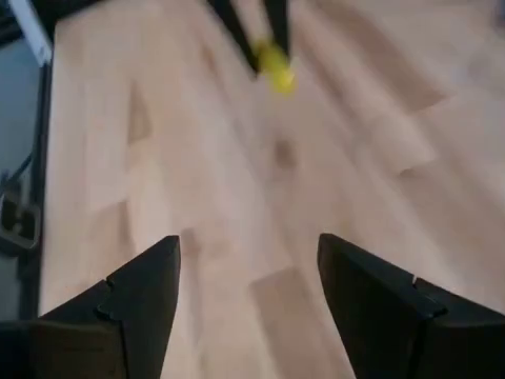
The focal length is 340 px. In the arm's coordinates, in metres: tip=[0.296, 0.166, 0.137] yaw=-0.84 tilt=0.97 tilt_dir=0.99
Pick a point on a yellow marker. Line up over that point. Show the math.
Yellow marker: pixel (274, 63)
Spot straight below the gripper: (315, 329)
Offset right in the image ~ 0.013 m (measured in the arm's xy plane; from this camera angle, the point appears left of the landing spot)
Offset up in the image ~ 0.081 m
Image right, in the arm's axes = (cos(yaw), sin(yaw)) = (cos(-0.84), sin(-0.84)) = (0.667, -0.745)
Image up, in the arm's axes = (-sin(yaw), cos(yaw)) = (0.745, 0.667)
Move = offset right * image right + offset up * image up = 0.013 * (0.667, -0.745) + 0.081 * (0.745, 0.667) = (0.069, 0.044) m
New position = tip + move = (0.296, 0.166) + (0.069, 0.044) = (0.365, 0.210) m
Length of the move = sqrt(0.069**2 + 0.044**2) = 0.082 m
Lined up to begin with (within 0.02 m)? 0.082 >= 0.02, so no
